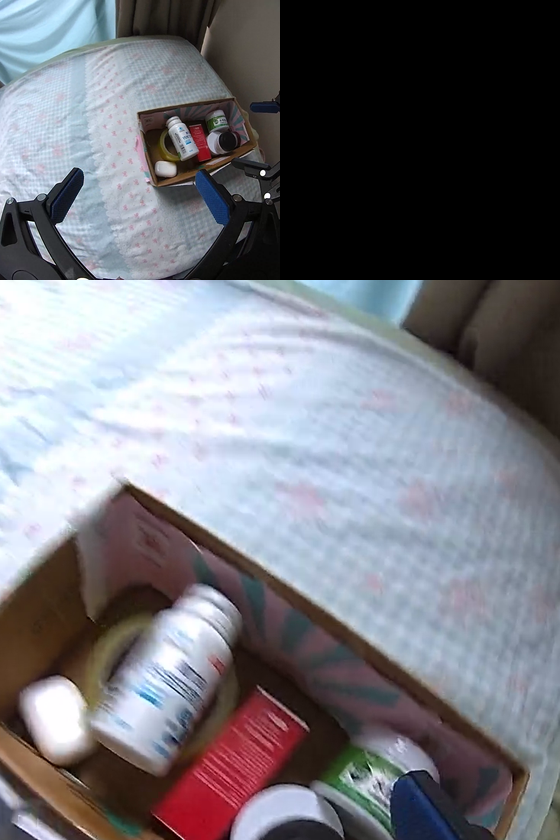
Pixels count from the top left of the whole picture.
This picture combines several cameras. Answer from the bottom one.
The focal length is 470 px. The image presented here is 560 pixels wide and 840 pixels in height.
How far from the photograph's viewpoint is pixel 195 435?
434 millimetres

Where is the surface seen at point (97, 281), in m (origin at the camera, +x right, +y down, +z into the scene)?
(-0.239, -0.423, 0.576)

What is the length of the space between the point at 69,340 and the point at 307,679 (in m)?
0.469

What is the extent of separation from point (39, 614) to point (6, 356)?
1.267 feet

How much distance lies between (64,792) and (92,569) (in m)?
0.139

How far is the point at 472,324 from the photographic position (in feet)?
2.073

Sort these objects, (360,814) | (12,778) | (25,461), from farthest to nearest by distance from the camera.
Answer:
(25,461), (360,814), (12,778)

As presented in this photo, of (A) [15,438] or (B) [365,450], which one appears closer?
(A) [15,438]

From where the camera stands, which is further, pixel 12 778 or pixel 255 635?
pixel 255 635

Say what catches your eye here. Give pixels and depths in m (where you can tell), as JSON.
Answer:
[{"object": "green-labelled jar", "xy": [372, 775], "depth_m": 0.252}, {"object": "white soap-like case", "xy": [55, 716], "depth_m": 0.263}, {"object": "red carton", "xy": [227, 785], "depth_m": 0.256}, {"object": "cardboard box", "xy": [6, 739]}, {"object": "white pill bottle", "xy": [165, 681], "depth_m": 0.235}, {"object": "tape roll", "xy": [112, 645], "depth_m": 0.279}]

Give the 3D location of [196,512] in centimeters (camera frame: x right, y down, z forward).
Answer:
(-6.8, -4.0, 38.8)

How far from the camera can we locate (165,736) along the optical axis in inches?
8.86

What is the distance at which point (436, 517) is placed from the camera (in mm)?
446

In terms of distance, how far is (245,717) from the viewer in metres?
0.280

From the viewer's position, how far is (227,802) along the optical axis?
0.823ft

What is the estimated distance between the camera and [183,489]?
0.397 metres

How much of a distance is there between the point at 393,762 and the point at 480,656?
16.6cm

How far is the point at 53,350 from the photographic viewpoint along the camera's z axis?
1.553 feet
